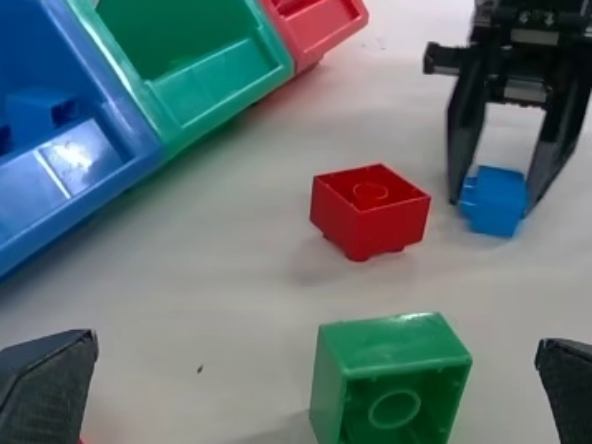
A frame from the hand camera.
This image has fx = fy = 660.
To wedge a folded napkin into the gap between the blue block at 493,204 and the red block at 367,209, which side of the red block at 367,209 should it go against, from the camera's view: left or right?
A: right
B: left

A

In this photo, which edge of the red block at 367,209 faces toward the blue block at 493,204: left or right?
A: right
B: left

A

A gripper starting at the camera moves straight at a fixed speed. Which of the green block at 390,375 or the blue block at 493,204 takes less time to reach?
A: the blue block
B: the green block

B

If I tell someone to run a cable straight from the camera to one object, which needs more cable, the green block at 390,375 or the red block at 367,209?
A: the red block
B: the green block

A

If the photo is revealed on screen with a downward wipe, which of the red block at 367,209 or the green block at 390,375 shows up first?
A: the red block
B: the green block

A

